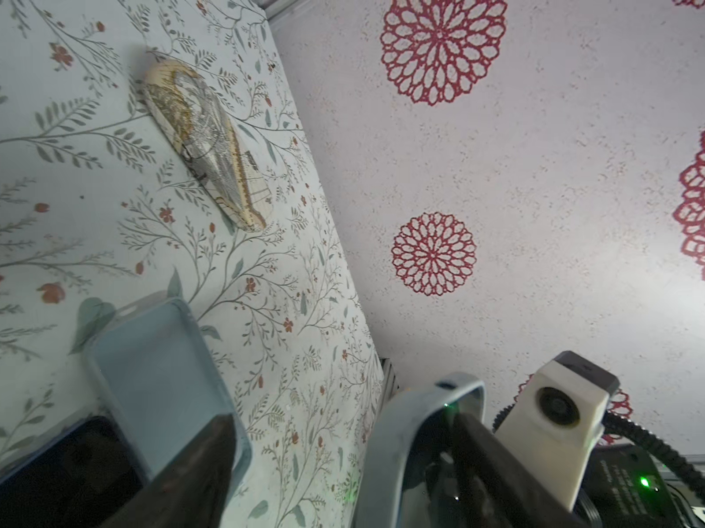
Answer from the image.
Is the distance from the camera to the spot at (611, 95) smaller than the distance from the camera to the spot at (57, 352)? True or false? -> false
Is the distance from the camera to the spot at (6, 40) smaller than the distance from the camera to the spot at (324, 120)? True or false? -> true
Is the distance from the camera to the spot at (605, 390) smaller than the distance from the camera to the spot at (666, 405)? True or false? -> true
